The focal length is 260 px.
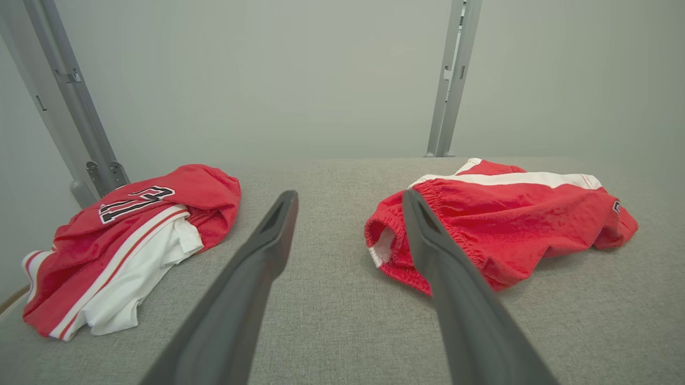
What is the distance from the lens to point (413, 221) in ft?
0.29

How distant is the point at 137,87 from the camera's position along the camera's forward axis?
2.269 feet

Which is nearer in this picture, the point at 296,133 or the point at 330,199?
the point at 330,199

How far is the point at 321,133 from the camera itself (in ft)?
2.61

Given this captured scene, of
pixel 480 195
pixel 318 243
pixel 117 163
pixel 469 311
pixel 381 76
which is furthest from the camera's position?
pixel 117 163

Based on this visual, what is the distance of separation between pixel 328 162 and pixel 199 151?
52.3 centimetres

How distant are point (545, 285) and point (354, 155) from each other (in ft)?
2.11

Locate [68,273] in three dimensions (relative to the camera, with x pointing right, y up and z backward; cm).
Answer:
(-25.1, -8.2, -22.6)

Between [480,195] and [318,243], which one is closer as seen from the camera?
[480,195]

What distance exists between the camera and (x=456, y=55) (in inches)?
28.32

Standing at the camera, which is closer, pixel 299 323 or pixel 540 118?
pixel 299 323

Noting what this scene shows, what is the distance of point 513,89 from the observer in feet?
2.53

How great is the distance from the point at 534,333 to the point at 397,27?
705 mm

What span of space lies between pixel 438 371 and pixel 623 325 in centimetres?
17.3

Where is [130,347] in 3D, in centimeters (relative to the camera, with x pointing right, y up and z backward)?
(-16.9, -13.0, -19.8)

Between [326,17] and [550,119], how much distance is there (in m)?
0.76

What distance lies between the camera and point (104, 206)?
27.1 centimetres

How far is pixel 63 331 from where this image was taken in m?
0.20

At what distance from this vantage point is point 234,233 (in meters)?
0.30

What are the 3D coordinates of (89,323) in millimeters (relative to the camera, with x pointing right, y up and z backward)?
(-205, -112, -199)

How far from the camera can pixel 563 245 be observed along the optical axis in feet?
0.78

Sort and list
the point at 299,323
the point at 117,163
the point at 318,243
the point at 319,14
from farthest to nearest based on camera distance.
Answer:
the point at 117,163, the point at 319,14, the point at 318,243, the point at 299,323

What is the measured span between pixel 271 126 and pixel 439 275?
30.22 inches
